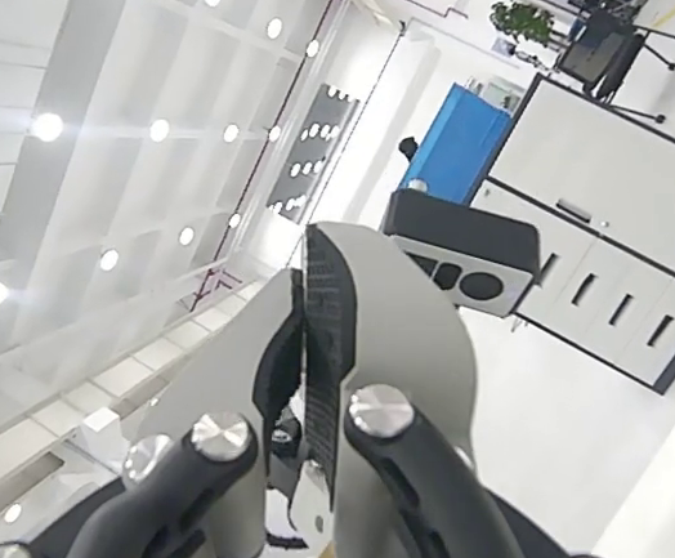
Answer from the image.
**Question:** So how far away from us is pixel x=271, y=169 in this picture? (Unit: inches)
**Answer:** 288.9 inches

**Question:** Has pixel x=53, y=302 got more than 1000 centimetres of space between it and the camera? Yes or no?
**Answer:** no

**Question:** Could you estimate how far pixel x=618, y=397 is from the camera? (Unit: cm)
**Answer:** 233.4 centimetres

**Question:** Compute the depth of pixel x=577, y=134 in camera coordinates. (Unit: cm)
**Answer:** 192.6 centimetres

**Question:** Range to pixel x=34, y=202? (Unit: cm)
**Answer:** 498.3 centimetres

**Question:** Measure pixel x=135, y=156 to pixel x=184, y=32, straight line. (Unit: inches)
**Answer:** 47.8 inches

